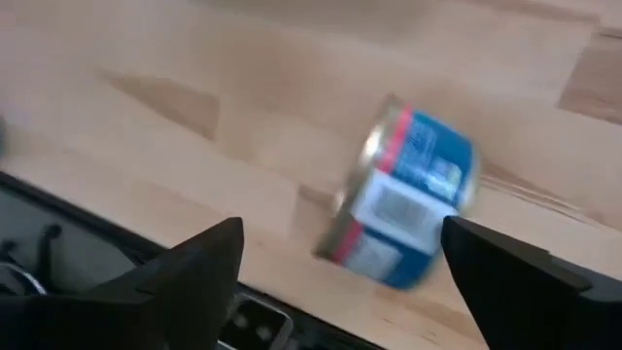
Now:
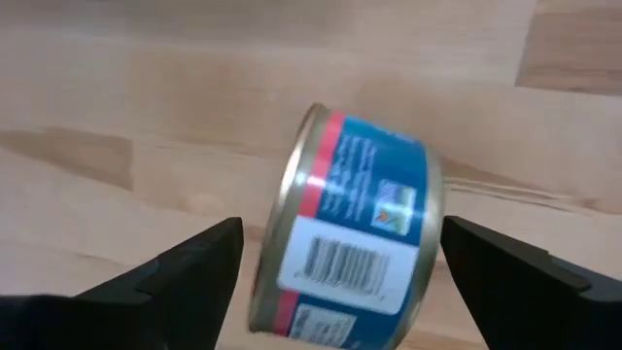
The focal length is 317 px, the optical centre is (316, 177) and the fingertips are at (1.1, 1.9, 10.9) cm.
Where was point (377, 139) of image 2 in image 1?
[438, 130]
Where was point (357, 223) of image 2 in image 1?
[418, 185]
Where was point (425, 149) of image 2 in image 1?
[472, 145]
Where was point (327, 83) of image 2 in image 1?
[395, 80]
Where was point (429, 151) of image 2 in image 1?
[474, 147]
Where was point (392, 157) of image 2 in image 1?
[447, 146]
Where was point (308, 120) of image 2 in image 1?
[387, 106]
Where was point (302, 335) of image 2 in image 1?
[358, 260]
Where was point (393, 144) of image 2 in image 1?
[449, 136]
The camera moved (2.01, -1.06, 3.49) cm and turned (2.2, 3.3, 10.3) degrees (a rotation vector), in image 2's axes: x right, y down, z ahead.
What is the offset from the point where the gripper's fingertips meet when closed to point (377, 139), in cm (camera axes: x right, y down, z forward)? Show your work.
Match in image 1: (438, 130)
Lens distortion: small
Corrected for the turn = (438, 130) rotated by (-2.2, -3.3, -10.3) degrees = (408, 124)
Disparity in x = 408 - 377 = 31 px
Pixels from centre = 408 - 316 = 92 px
Depth = (focal length * move right - pixels from centre * move ahead) / disparity = (317 * 2.01 - 92 * 3.49) / 31 = (637.17 - 321.08) / 31 = 316.09 / 31 = 10.2 cm
Right of the camera = (x - centre x) * depth / focal length = (377 - 316) * 10.2 / 317 = 2.0 cm
Down from the camera = (y - centre y) * depth / focal length = (139 - 177) * 10.2 / 317 = -1.2 cm
From the fingertips = (right, down, depth) - fingertips = (2.0, -1.2, 10.2) - (1.1, 1.9, 10.9) = (0.9, -3.1, -0.7) cm
Between the fingers? no
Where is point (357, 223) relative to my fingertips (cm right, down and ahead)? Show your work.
Match in image 1: (418, 185)
Lens distortion: small
Corrected for the turn = (418, 185) rotated by (-2.2, -3.3, -10.3) degrees = (399, 180)
Disparity in y = 180 - 223 = -43 px
Pixels from centre = 180 - 177 = 3 px
Depth = (focal length * move down - pixels from centre * move ahead) / disparity = (317 * (-1.06) - 3 * 3.49) / (-43) = (-336.02 - 10.47) / (-43) = -346.49 / (-43) = 8.1 cm
Right of the camera = (x - centre x) * depth / focal length = (357 - 316) * 8.1 / 317 = 1.0 cm
Down from the camera = (y - centre y) * depth / focal length = (223 - 177) * 8.1 / 317 = 1.2 cm
From the fingertips = (right, down, depth) - fingertips = (1.0, 1.2, 8.1) - (1.1, 1.9, 10.9) = (-0.1, -0.7, -2.8) cm
Between the fingers? maybe
